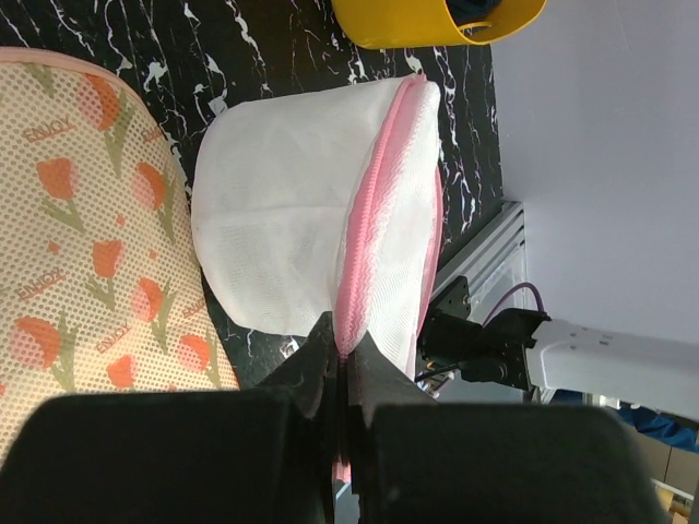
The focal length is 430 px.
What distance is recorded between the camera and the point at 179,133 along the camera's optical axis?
0.288m

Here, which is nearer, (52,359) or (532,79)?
(52,359)

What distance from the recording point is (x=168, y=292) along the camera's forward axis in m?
0.281

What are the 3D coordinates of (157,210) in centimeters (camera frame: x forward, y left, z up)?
(26.6, 12.1, 3.5)

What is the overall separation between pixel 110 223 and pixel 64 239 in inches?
0.99

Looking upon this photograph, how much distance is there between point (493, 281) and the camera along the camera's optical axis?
689mm

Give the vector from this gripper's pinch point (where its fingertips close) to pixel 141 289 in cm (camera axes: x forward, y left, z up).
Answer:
(11.6, 12.9, 0.4)

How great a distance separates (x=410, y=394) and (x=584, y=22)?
0.637m

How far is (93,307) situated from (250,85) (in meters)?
0.193

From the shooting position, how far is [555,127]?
2.054 ft

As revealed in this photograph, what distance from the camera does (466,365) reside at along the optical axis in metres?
0.482

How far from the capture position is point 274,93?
0.337 m

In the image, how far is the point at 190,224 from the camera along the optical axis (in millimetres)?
291

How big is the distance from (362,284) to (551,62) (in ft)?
2.030

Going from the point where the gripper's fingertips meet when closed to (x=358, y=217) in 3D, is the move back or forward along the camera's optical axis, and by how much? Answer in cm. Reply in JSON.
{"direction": "back", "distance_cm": 3.9}

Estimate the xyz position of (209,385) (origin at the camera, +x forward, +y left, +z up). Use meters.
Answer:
(0.306, 0.102, -0.086)

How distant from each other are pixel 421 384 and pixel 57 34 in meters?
0.521

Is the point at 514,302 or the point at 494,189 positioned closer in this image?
the point at 494,189

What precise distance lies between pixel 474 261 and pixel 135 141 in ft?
1.633

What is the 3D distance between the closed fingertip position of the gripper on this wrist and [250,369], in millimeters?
244

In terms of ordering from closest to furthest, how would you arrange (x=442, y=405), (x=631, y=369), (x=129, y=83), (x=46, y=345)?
(x=442, y=405), (x=46, y=345), (x=129, y=83), (x=631, y=369)

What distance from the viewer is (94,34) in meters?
0.244

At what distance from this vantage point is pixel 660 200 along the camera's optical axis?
590 mm

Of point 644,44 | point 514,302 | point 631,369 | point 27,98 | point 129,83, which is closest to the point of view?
point 27,98

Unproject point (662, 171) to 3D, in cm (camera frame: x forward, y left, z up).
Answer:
(57.0, -42.2, 12.8)

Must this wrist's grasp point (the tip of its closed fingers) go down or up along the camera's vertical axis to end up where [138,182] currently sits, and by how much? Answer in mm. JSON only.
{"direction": "up", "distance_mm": 69}

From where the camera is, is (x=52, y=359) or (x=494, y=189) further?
(x=494, y=189)
